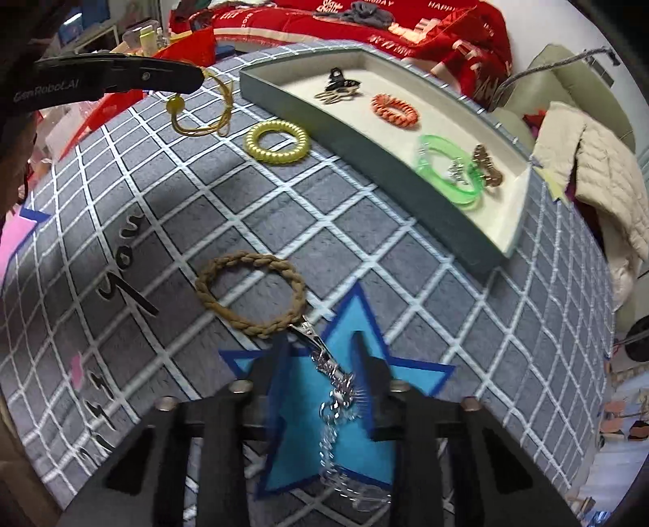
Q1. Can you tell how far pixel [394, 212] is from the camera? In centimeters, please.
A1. About 17.0 cm

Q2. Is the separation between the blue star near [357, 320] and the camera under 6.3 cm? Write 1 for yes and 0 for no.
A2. 0

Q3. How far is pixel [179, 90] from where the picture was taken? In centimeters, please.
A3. About 9.9 cm

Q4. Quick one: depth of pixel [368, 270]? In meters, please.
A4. About 0.151 m

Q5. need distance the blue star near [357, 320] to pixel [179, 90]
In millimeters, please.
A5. About 174 mm

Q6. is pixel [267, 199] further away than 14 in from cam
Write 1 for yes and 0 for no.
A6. 0

